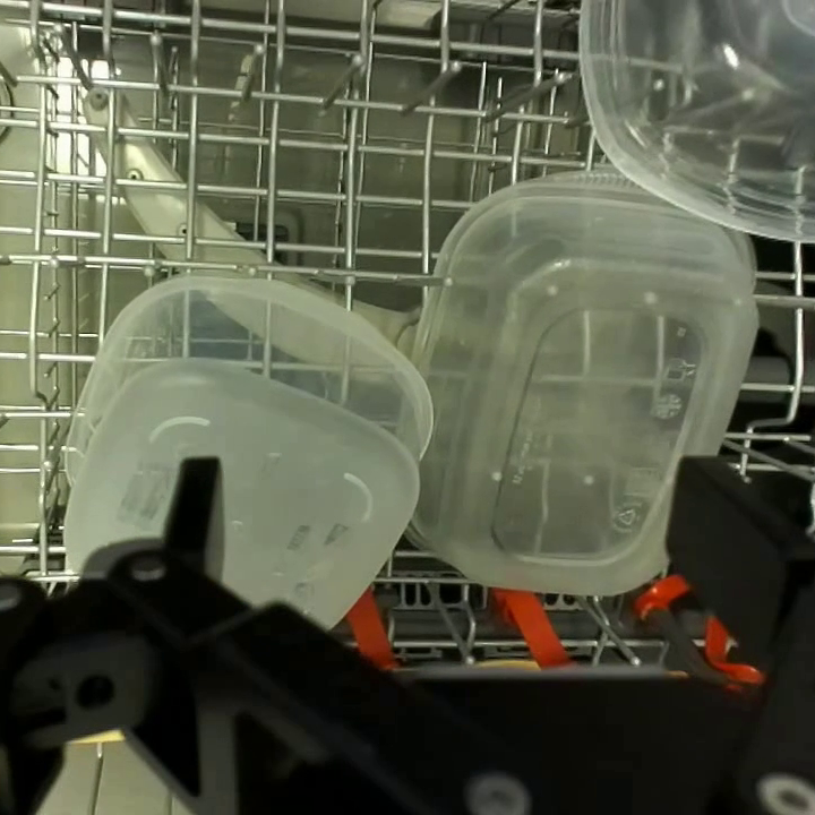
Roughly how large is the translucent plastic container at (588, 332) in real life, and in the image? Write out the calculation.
True size ~ 20.7 cm
Edges: (521, 588), (626, 180)
Size in pixels = sqrt((626 - 521)**2 + (588 - 180)**2) = 421 px
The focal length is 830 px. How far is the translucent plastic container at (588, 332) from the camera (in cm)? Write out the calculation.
Distance from the camera = focal length * true size / size in pixels = 830 * 20.7 / 421 = 40.8 cm
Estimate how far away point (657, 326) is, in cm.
39.2
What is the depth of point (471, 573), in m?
0.427
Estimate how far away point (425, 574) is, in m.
0.454
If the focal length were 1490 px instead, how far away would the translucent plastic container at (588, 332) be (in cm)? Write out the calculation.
Distance from the camera = focal length * true size / size in pixels = 1490 * 20.7 / 421 = 73.3 cm
